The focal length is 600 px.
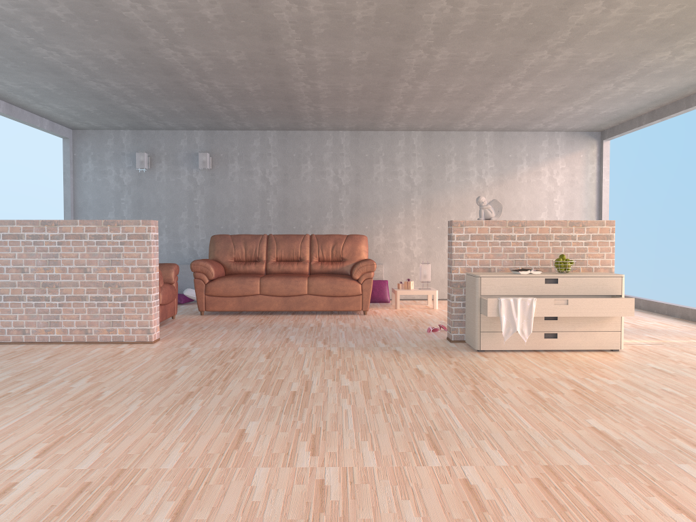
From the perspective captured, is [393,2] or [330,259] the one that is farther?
[330,259]

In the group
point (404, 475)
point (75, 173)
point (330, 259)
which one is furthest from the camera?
point (75, 173)

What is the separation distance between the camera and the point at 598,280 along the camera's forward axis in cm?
475

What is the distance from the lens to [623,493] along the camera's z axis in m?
2.11

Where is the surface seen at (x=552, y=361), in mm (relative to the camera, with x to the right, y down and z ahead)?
(1499, 733, 4410)

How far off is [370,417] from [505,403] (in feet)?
2.59

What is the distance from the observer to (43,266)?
511 centimetres

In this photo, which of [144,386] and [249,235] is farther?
[249,235]

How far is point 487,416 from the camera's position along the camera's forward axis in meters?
3.02

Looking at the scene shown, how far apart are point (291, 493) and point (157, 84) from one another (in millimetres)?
5111

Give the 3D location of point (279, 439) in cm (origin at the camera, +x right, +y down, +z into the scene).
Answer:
(-30, 79, 268)

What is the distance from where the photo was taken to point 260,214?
8.77 metres

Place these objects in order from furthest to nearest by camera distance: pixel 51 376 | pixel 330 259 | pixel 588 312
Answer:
1. pixel 330 259
2. pixel 588 312
3. pixel 51 376

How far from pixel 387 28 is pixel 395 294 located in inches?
154

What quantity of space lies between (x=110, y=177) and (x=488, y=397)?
279 inches

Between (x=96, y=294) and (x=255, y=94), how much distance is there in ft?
9.15

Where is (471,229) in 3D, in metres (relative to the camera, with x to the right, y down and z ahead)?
(1.06, -0.27, 5.17)

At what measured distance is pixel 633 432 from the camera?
278 cm

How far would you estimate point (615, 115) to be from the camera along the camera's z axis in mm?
7692

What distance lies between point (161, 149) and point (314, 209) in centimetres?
237

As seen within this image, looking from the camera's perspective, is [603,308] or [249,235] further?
[249,235]

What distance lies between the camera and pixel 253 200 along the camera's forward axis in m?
8.76

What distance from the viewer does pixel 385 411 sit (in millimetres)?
3118
